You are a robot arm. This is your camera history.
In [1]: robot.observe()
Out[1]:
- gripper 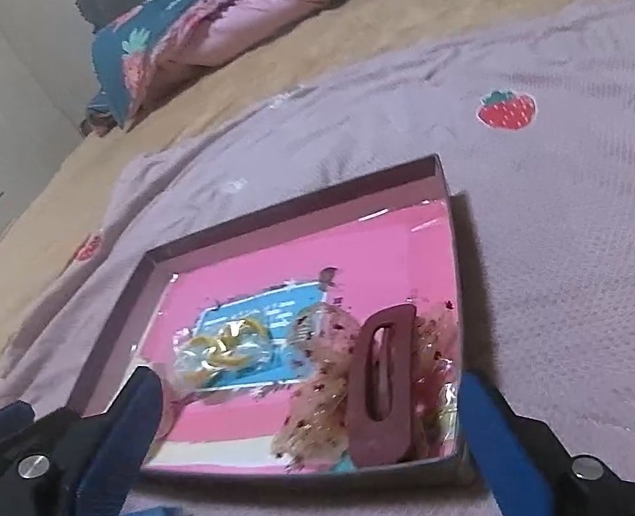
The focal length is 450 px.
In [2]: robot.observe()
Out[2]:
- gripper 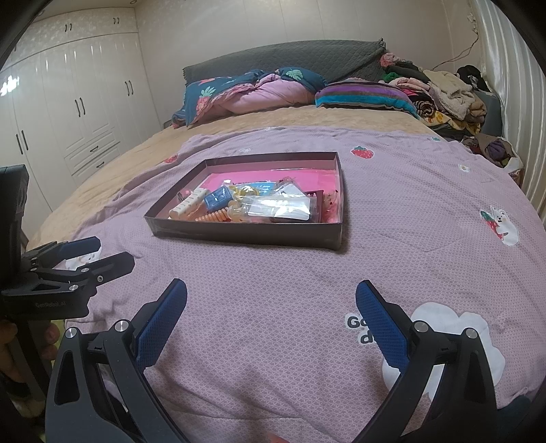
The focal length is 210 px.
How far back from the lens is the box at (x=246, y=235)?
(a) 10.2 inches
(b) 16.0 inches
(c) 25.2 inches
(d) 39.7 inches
(a) 10.2 inches
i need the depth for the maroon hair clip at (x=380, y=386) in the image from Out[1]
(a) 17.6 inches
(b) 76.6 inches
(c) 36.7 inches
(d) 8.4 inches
(d) 8.4 inches
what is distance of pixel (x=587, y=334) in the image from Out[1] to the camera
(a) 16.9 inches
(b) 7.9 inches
(b) 7.9 inches
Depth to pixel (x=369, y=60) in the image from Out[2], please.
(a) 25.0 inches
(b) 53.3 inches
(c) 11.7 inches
(b) 53.3 inches
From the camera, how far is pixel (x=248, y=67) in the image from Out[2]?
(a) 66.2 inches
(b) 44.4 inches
(a) 66.2 inches
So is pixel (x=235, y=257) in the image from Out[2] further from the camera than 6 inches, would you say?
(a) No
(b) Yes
(b) Yes
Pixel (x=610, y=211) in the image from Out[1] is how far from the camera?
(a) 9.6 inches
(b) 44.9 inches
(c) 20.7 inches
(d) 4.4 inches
(a) 9.6 inches
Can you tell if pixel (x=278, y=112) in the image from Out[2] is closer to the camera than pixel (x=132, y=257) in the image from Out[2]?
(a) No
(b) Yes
(a) No
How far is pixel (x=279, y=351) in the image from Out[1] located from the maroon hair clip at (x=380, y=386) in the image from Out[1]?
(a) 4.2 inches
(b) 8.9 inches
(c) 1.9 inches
(a) 4.2 inches
